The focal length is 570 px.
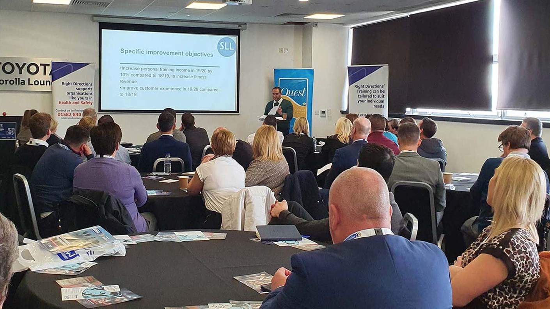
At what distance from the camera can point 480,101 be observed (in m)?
8.68

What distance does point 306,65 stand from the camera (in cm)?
1237

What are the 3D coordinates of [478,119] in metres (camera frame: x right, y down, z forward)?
(3.07, -0.53, 8.52)

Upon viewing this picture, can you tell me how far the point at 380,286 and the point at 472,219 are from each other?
3.45 metres

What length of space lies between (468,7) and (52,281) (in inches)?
321

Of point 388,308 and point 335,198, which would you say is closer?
point 388,308

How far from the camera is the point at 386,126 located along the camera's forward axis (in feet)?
26.1

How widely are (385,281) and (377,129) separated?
491 cm

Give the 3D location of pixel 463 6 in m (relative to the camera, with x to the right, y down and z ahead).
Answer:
(2.98, -2.34, 8.97)

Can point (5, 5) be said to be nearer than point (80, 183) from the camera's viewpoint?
No

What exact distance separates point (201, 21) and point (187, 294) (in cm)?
1010

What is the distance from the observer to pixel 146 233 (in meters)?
3.07

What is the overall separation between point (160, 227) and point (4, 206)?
1.39m

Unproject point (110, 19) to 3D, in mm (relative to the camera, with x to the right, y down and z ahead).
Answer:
(-3210, -2635, 11047)

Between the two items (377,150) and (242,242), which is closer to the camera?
(242,242)

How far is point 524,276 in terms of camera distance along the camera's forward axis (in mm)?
2172

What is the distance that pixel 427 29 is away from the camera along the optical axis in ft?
31.9

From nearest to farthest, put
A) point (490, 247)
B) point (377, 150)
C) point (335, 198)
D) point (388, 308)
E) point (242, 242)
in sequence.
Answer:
point (388, 308) < point (335, 198) < point (490, 247) < point (242, 242) < point (377, 150)

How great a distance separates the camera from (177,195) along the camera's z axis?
4555 mm

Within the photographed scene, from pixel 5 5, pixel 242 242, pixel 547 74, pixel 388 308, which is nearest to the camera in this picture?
pixel 388 308

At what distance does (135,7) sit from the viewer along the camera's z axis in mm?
9789

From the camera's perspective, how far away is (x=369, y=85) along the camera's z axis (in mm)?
10734

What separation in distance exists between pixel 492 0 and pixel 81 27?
7414 mm
